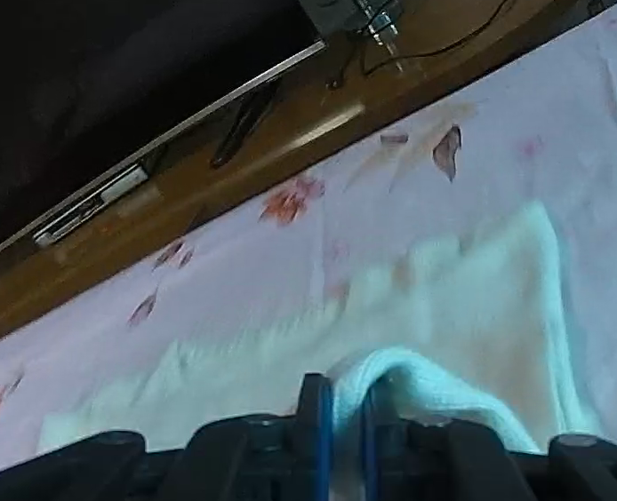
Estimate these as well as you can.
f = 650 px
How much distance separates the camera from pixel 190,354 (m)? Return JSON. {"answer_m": 0.484}
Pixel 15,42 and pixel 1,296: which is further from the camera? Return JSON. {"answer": "pixel 1,296"}
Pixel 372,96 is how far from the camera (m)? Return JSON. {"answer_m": 0.893}
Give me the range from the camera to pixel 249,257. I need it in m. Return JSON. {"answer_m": 0.554}
